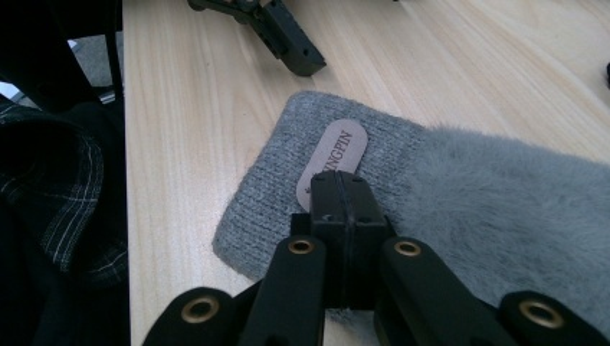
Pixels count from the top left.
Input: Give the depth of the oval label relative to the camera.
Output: approx. 12.9 centimeters
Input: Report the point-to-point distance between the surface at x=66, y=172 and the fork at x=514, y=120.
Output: fork not visible
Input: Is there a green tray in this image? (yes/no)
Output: no
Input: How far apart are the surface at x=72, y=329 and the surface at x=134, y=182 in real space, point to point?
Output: approx. 12.4 centimeters
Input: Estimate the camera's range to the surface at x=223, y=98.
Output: approx. 18.4 centimeters
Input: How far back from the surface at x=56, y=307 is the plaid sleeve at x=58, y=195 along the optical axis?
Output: approx. 3.2 centimeters
